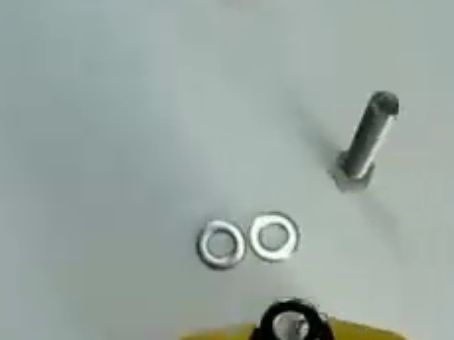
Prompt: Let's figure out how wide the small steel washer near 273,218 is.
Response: 1.9 cm

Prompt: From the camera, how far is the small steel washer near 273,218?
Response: 16.0 cm

